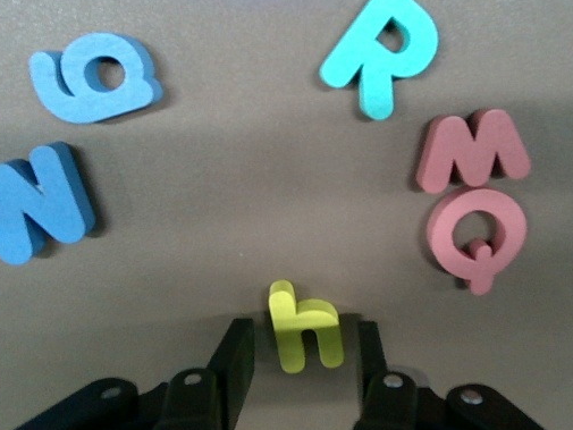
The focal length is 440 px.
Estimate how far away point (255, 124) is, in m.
0.14
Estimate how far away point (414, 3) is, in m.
0.13
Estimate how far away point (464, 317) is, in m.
0.17
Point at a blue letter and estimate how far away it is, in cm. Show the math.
Pixel: (24, 197)
Endpoints: (8, 162), (42, 247)
Size in the image = √((42 − 8)² + (247 − 162)²) = 92 px
True size ≈ 2.9 cm
Depth = focal length × true size ÷ size in the image = 440 × 2.9 ÷ 92 = 13.9 cm
